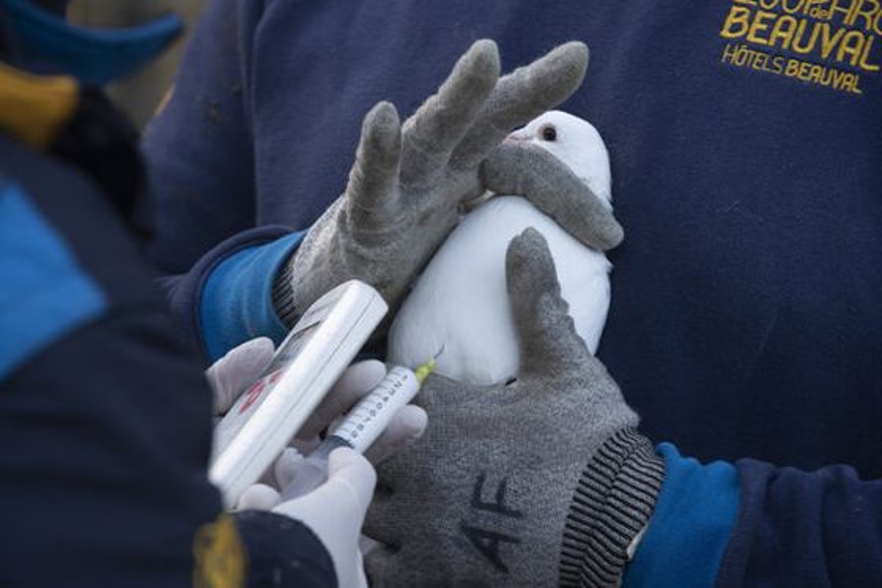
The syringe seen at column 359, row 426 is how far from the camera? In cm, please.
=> It's roughly 97.2cm from the lens.
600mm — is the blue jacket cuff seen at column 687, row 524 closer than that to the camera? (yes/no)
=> no
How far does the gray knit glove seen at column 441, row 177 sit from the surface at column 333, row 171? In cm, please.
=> ~17.2cm
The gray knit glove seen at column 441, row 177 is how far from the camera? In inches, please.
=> Roughly 40.7in.
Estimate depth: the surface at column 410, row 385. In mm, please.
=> Estimated at 1008mm.
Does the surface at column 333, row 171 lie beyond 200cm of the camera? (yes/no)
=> no
